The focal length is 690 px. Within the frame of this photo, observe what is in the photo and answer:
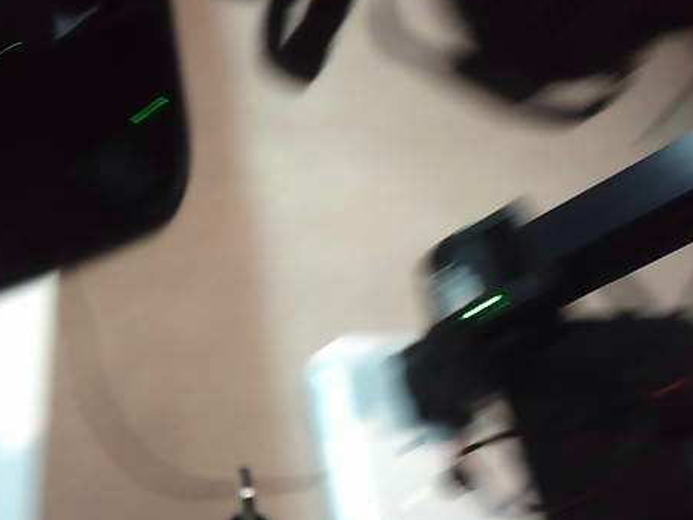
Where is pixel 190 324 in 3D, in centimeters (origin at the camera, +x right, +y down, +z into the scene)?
(-10.6, 4.4, 46.6)

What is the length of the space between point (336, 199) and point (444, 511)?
28.0 cm

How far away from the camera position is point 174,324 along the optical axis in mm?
460

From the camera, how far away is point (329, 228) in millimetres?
577

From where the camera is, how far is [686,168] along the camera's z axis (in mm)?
349

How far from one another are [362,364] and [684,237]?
0.227 metres

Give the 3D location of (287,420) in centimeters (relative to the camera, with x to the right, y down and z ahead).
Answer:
(-3.8, 10.5, 44.6)

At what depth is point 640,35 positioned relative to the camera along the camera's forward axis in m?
0.241

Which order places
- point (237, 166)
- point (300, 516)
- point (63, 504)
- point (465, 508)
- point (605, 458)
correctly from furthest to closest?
point (237, 166) → point (605, 458) → point (465, 508) → point (300, 516) → point (63, 504)

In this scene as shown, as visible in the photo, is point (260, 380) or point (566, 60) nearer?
point (566, 60)

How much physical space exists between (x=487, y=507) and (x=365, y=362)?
128 mm

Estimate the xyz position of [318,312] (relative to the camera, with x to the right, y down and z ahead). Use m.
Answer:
(-0.021, 0.039, 0.514)

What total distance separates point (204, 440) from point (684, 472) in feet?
1.210

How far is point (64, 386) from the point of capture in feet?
1.323

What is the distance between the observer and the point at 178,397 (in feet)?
1.403

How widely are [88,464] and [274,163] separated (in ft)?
1.022

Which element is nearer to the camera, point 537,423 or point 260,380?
point 537,423

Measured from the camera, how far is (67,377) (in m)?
0.408

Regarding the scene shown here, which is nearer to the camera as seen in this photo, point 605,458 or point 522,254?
point 522,254

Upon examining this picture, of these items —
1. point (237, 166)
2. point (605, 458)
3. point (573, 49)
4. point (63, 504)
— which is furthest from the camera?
point (237, 166)

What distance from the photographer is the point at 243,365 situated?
0.460 meters

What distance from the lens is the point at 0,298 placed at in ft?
1.388

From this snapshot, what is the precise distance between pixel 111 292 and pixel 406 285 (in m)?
0.233
